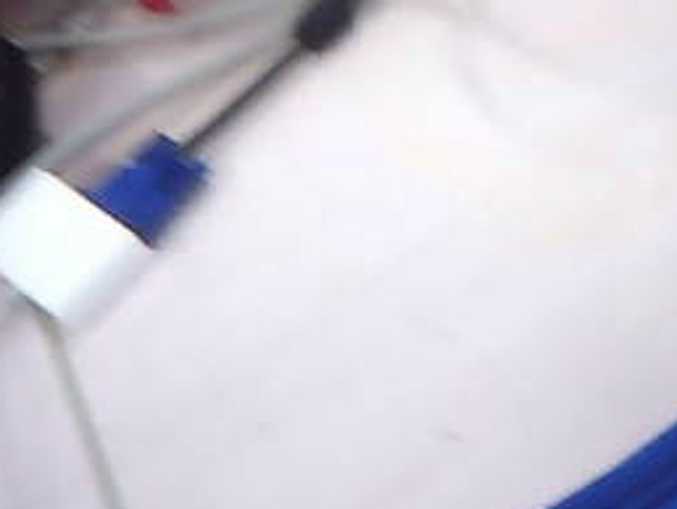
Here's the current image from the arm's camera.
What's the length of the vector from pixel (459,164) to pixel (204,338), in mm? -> 105 mm
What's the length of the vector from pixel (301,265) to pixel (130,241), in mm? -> 65 mm
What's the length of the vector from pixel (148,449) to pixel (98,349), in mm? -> 50 mm
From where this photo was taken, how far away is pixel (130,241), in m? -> 0.437 m
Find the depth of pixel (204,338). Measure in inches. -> 16.2 in
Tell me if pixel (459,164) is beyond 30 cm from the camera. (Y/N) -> Y
